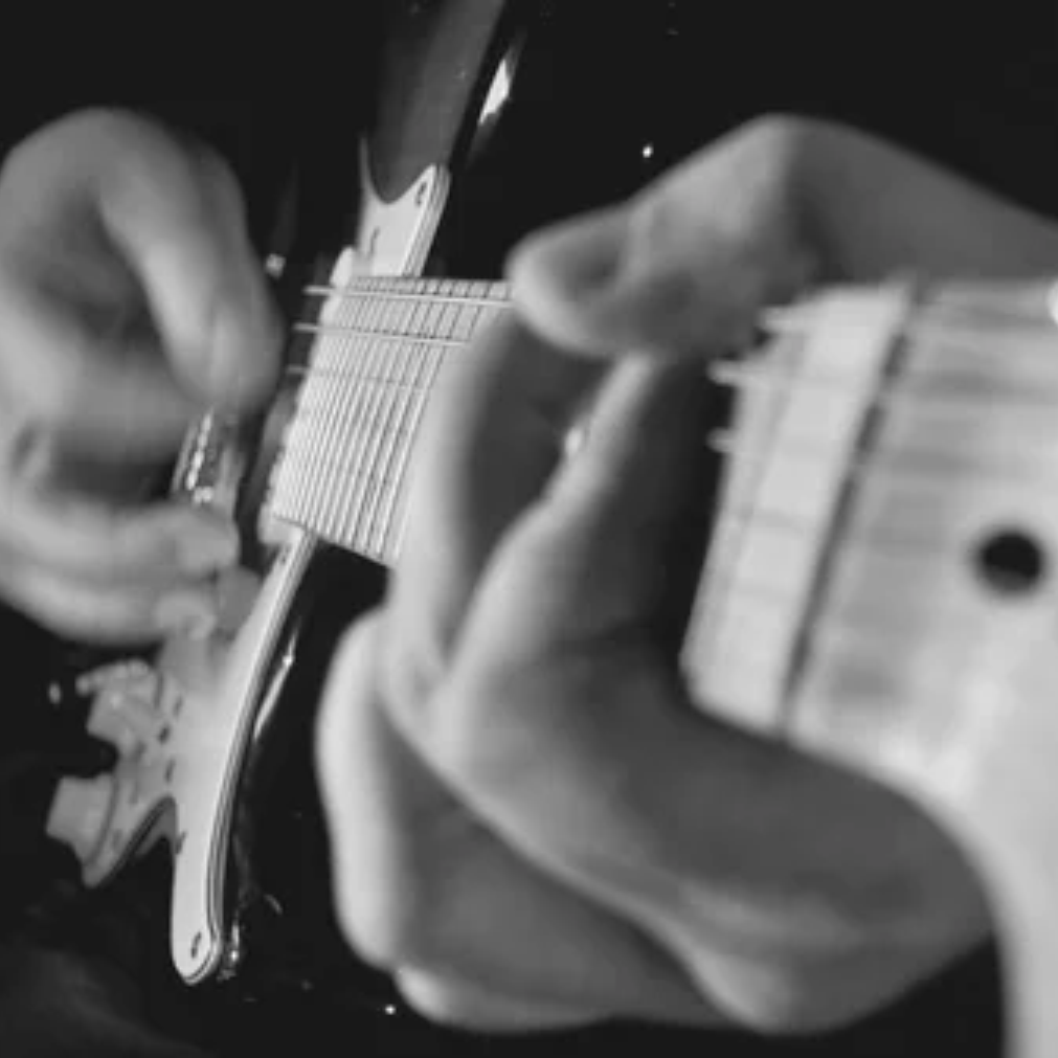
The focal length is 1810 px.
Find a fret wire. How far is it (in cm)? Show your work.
Location: (739, 525)
Edges: (701, 667), (795, 337)
Size in pixels = √((795 − 701)² + (667 − 337)²) = 343 px
Real size ≈ 3.9 cm
Distance from the camera = focal length × real size ÷ size in pixels = 1810 × 3.9 ÷ 343 = 20.6 cm
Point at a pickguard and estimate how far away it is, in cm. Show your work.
Location: (218, 679)
Edges: (174, 962), (425, 171)
Size in pixels = √((425 − 174)² + (962 − 171)²) = 830 px
Real size ≈ 19.4 cm
Distance from the camera = focal length × real size ÷ size in pixels = 1810 × 19.4 ÷ 830 = 42.3 cm
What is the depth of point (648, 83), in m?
0.358
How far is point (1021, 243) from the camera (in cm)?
21.6
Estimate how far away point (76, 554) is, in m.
0.423
